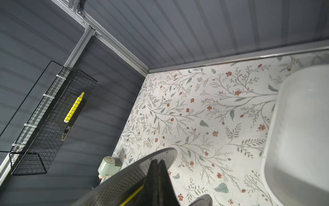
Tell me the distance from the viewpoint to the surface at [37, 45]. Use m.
about 0.472 m
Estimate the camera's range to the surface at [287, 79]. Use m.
about 0.231 m
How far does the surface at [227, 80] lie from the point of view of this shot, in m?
about 0.382 m
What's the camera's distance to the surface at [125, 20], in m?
about 0.493 m
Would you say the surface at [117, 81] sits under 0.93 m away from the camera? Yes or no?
yes
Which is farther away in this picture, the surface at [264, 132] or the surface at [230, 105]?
the surface at [230, 105]
